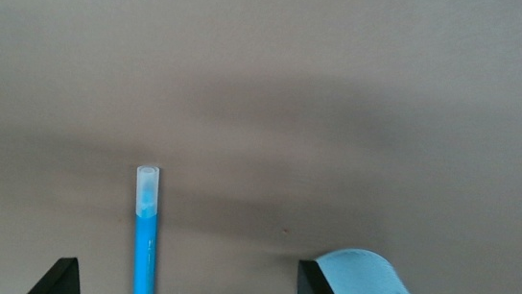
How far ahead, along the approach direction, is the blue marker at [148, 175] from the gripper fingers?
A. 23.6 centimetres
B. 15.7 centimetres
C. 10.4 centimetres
C.
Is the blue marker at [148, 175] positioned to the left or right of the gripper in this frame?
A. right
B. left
B.
